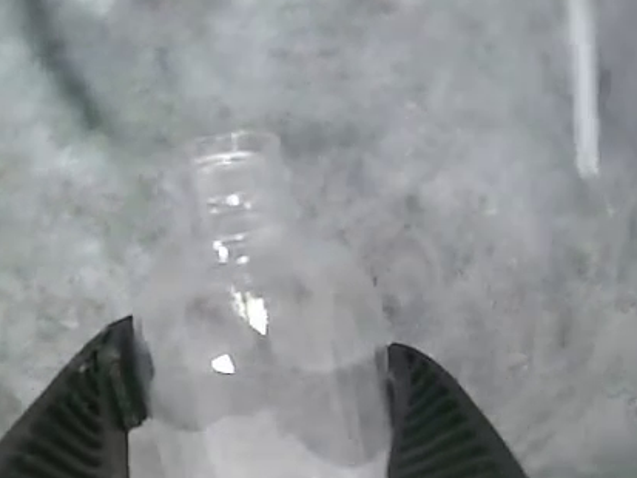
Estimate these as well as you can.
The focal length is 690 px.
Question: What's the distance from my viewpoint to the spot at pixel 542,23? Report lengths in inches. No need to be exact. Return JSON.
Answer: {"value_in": 5}

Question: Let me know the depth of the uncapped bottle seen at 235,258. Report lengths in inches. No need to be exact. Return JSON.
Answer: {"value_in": 5}

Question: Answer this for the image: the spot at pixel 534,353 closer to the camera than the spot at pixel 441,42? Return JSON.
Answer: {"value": false}

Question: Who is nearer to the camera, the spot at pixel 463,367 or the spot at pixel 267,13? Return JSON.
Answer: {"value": "spot at pixel 267,13"}

